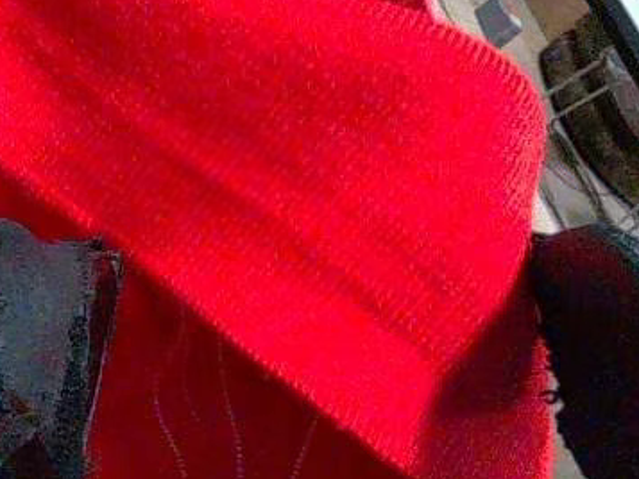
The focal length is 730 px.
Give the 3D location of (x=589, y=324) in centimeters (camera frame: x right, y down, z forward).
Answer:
(3.1, 0.9, 8.5)

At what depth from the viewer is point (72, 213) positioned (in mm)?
95

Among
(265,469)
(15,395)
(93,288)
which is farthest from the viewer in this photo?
(265,469)

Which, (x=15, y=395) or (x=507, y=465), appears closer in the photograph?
(x=15, y=395)

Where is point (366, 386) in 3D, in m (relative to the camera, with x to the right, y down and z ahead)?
(0.005, 0.017, 0.085)

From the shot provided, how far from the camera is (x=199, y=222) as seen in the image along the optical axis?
3.56 inches

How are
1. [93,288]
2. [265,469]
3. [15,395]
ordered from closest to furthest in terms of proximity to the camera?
[15,395], [93,288], [265,469]

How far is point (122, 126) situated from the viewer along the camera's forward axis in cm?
9.5

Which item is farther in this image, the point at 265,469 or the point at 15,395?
the point at 265,469

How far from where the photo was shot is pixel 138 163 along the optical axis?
3.71 inches

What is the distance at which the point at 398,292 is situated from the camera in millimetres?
87

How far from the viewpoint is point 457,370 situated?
88 millimetres

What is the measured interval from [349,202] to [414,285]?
1.2 cm

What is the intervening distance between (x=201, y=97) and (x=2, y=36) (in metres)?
0.035

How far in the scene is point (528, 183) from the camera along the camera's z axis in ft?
0.313

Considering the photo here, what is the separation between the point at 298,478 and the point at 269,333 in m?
0.034

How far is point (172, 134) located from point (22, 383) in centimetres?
4.0

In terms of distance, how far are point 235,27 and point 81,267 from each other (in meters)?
0.035

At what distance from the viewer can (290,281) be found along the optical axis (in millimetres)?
87

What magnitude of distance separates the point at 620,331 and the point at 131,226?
59mm

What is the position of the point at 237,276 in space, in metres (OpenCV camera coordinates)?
(-0.010, 0.004, 0.088)

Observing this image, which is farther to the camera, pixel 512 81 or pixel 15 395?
pixel 512 81

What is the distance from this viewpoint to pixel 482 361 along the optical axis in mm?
89
